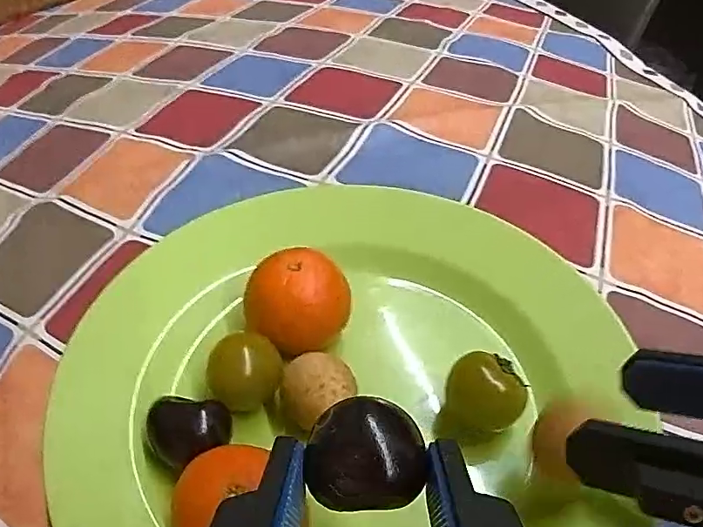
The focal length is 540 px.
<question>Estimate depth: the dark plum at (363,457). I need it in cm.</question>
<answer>11.1</answer>
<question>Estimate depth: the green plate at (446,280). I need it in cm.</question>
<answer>22.7</answer>
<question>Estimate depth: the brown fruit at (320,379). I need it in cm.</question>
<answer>17.2</answer>
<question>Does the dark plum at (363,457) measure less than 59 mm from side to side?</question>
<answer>yes</answer>
